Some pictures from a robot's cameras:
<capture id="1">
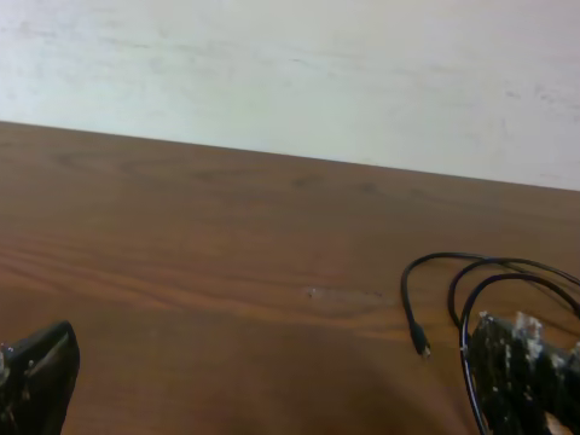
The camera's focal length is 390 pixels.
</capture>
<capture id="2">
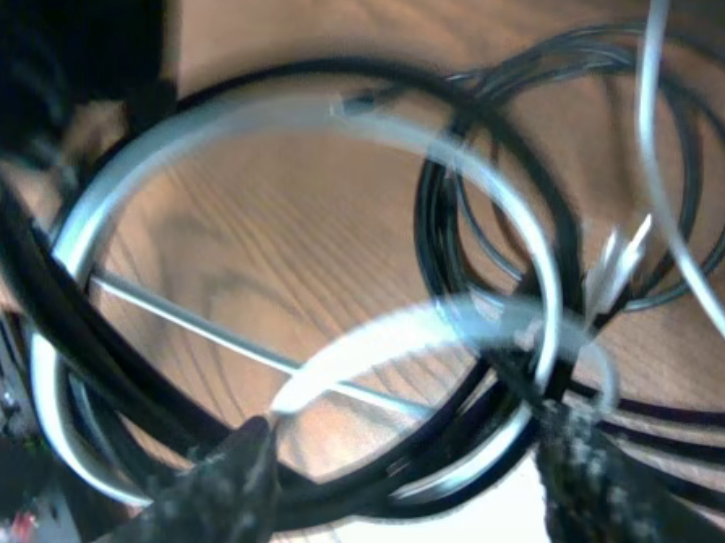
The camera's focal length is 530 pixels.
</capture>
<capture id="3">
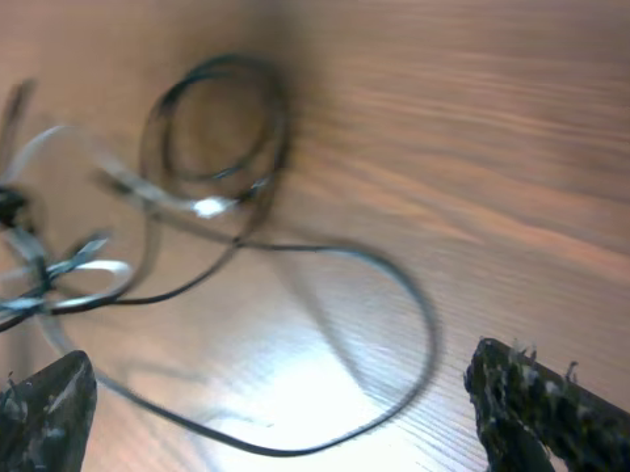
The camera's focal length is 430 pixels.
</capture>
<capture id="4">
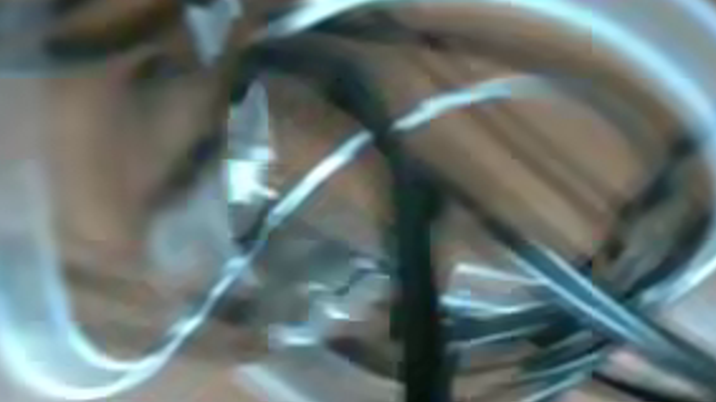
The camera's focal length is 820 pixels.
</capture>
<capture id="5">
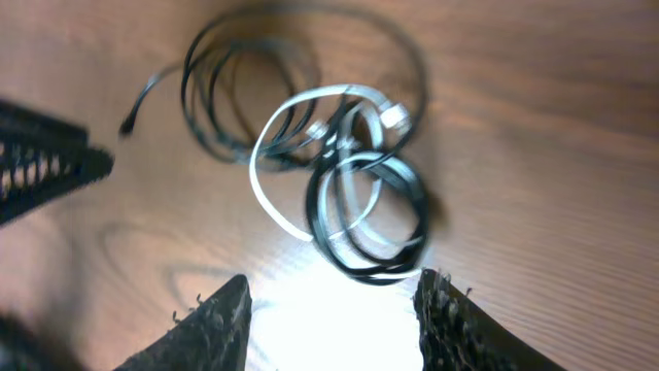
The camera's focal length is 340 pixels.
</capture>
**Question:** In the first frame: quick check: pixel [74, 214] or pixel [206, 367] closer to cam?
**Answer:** pixel [206, 367]

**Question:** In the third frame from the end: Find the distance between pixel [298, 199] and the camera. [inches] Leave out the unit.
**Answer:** 13.7

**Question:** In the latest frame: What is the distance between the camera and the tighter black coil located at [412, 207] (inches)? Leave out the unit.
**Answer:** 10.3

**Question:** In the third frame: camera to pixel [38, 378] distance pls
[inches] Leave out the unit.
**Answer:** 2.8

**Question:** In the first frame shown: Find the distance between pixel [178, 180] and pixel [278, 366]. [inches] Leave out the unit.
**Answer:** 11.9

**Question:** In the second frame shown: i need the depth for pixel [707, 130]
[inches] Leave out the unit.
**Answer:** 8.3

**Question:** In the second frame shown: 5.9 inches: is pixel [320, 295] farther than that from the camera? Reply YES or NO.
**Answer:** YES

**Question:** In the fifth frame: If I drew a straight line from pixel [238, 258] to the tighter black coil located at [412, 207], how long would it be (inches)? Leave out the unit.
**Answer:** 6.7

